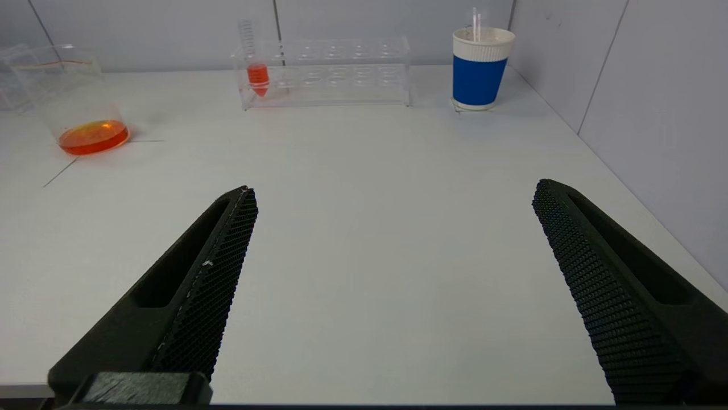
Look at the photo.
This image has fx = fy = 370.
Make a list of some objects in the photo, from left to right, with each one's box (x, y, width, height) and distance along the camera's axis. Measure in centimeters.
- clear plastic beaker: [5, 45, 125, 110], 38.4 cm
- clear plastic container: [233, 37, 178, 73], 61.3 cm
- clear plastic tube: [238, 19, 32, 78], 50.9 cm
- blue white paper cup: [453, 27, 62, 83], 46.0 cm
- clear plastic tube: [466, 7, 17, 35], 60.8 cm

